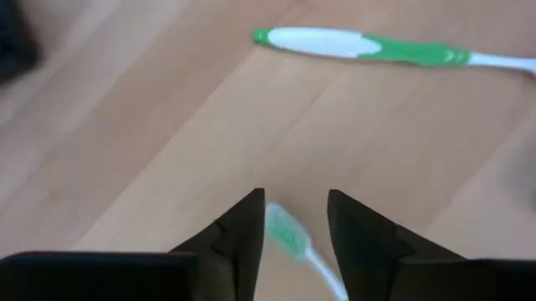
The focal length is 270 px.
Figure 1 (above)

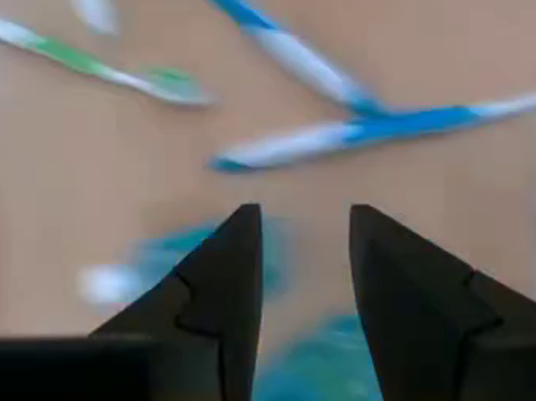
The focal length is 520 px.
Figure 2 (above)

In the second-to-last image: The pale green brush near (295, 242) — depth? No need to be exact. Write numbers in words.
fifteen centimetres
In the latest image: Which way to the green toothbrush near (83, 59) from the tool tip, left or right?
left
